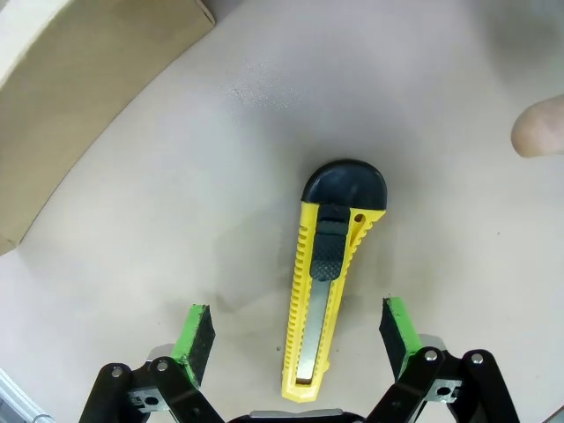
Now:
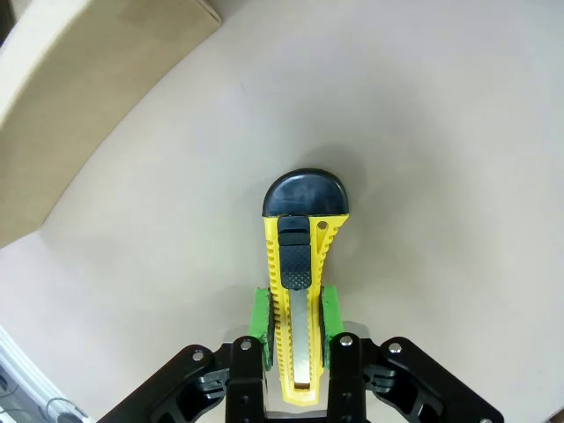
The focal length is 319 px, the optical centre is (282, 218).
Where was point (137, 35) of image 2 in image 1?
[127, 34]
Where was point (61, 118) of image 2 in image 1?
[41, 127]
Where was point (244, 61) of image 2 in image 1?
[239, 65]
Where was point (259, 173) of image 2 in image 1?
[255, 185]
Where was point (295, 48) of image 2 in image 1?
[294, 52]
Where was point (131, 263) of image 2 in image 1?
[118, 282]
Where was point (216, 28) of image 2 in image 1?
[209, 30]
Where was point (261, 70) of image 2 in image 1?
[257, 75]
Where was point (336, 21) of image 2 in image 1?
[337, 24]
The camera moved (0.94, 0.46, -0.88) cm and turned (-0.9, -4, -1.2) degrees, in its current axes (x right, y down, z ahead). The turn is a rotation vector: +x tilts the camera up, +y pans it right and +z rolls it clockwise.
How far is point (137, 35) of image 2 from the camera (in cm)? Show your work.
Same point in image 1: (127, 34)
Lens distortion: too large to triangulate
Depth ≈ 9.2 cm
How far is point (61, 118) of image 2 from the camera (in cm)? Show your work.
Same point in image 1: (41, 127)
Lens distortion: too large to triangulate
Depth ≈ 10.0 cm
